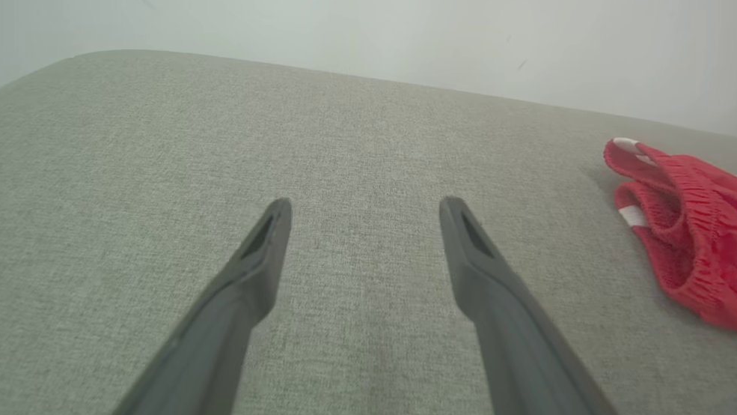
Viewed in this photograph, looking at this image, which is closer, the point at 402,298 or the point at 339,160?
the point at 402,298

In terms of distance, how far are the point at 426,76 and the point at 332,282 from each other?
490 mm

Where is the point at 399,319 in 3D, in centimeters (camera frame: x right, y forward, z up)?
(1.5, 17.8, -5.4)

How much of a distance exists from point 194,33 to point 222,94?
322 millimetres

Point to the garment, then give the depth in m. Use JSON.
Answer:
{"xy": [726, 243], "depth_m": 0.193}

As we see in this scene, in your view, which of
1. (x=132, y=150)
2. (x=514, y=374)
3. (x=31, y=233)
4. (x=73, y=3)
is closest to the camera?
(x=514, y=374)

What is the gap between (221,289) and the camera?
0.076 m

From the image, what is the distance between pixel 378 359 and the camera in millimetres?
164

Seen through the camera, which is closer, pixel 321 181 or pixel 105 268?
pixel 105 268

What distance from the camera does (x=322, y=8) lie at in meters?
0.533

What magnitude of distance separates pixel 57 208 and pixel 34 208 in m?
0.013

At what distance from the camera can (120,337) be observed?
155mm

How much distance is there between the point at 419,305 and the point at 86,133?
261 mm

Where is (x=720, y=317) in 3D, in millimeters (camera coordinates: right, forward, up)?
(182, 185, -57)

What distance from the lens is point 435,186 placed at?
9.90 inches

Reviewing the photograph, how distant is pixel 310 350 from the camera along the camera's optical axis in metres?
0.162

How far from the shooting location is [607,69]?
57.9 cm

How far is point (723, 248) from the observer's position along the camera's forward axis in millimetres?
193
